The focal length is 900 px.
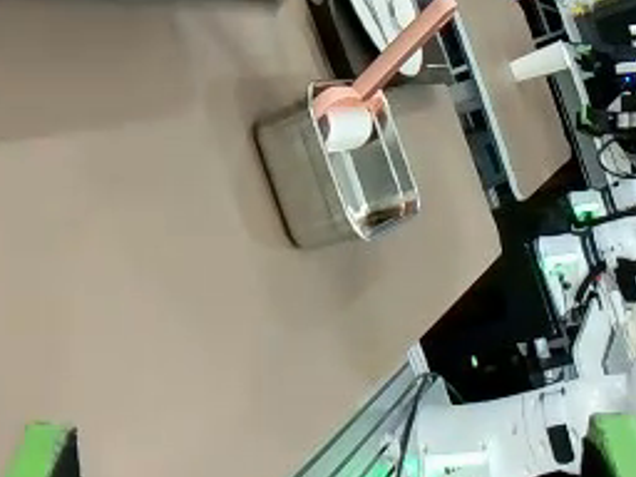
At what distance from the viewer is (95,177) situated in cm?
48.7

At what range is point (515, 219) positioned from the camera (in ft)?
6.93

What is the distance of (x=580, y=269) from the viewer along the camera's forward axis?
221.1 cm

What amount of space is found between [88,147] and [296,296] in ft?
0.73

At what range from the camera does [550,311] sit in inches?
84.56

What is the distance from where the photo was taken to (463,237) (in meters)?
1.10

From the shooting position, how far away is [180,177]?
56.6 centimetres

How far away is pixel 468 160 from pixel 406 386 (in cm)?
32.2

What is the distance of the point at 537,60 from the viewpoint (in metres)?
2.62

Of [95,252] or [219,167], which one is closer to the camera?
[95,252]

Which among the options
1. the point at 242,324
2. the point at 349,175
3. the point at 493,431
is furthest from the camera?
the point at 493,431

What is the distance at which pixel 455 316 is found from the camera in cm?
226.1

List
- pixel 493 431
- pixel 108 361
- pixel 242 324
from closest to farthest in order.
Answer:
pixel 108 361 < pixel 242 324 < pixel 493 431

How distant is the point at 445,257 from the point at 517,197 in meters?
1.18

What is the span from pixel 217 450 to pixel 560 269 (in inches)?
71.08

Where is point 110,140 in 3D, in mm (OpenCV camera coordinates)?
(-120, -56, 509)

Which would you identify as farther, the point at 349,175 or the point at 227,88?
the point at 349,175

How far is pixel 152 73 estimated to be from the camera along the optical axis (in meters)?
0.57

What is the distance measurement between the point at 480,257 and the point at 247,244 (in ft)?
1.95

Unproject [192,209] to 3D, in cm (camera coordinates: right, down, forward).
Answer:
(-7.9, -1.8, 56.7)

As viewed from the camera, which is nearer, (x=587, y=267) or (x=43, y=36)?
(x=43, y=36)

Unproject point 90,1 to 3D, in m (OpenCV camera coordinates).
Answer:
(-0.139, -0.144, 0.528)

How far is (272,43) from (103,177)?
0.996 feet
